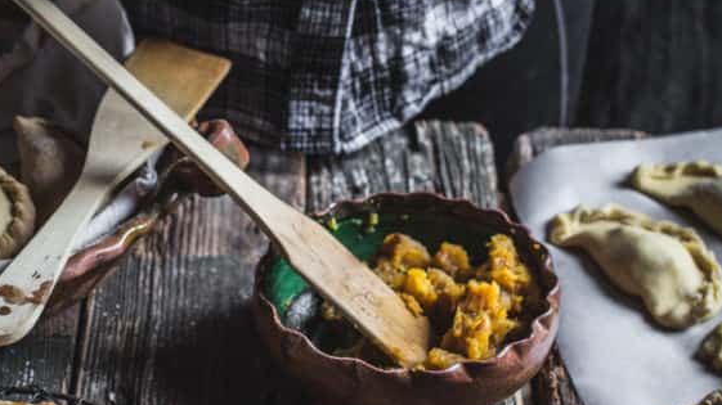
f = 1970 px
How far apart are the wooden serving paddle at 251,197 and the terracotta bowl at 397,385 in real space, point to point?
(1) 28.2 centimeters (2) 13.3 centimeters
2
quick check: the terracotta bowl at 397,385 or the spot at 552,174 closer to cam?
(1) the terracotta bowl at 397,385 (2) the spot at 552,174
1
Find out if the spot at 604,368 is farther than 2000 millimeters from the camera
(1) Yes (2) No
2
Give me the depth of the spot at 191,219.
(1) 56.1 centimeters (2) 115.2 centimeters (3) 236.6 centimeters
2
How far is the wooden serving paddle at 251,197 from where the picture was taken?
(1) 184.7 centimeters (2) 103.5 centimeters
2
